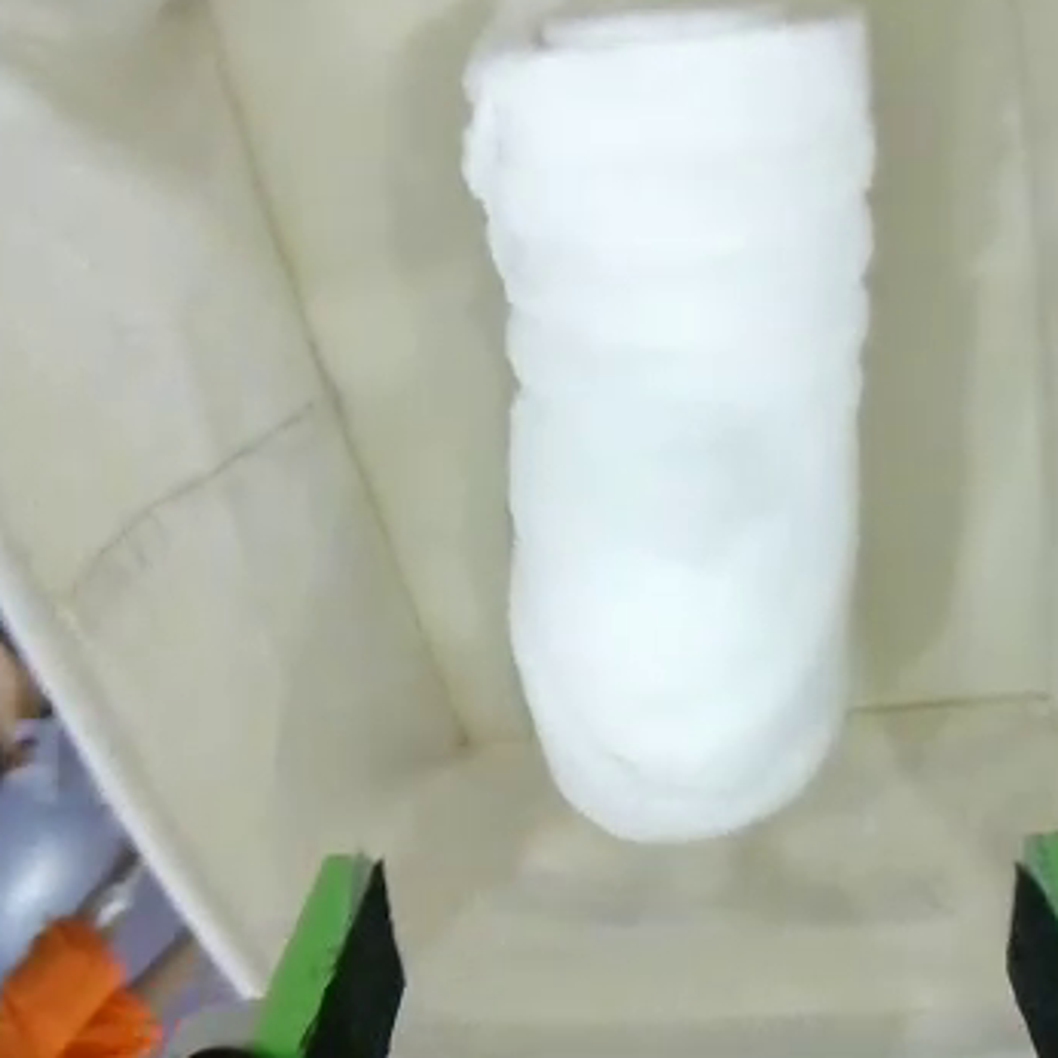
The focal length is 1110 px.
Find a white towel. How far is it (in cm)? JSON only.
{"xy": [674, 426], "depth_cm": 21.8}
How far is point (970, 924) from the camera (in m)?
0.272
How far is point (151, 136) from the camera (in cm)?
21.8
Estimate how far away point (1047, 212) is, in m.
0.248
